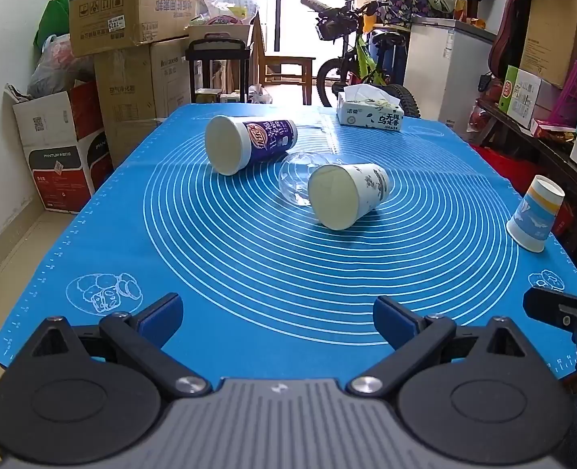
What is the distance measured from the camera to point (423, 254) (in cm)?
29.5

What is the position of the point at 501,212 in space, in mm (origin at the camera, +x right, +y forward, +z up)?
(322, 372, 32)

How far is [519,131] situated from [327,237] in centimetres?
101.8

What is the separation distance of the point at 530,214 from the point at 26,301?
1.914 ft

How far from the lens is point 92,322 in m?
0.207

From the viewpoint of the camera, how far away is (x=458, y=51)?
1.088 metres

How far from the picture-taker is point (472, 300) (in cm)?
24.7

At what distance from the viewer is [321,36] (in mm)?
1358

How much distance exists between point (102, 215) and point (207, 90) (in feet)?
2.556

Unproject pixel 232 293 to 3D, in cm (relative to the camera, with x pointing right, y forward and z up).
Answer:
(-4.7, 24.8, -5.0)

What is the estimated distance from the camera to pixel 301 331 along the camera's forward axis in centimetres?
22.3

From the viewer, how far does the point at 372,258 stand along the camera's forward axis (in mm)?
289

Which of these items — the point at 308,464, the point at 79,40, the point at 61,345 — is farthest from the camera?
the point at 79,40

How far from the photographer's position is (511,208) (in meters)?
0.383

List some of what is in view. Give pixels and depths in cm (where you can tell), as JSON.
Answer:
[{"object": "clear plastic cup", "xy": [296, 177]}, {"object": "tall purple cup", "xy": [249, 141], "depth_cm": 36.5}, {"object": "blue silicone mat", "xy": [264, 268], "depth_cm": 27.2}, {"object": "tissue box", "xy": [369, 111], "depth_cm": 56.2}]

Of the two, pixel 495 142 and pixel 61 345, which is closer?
pixel 61 345

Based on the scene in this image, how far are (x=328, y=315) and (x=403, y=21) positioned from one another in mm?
2062

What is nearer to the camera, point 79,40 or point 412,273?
point 412,273
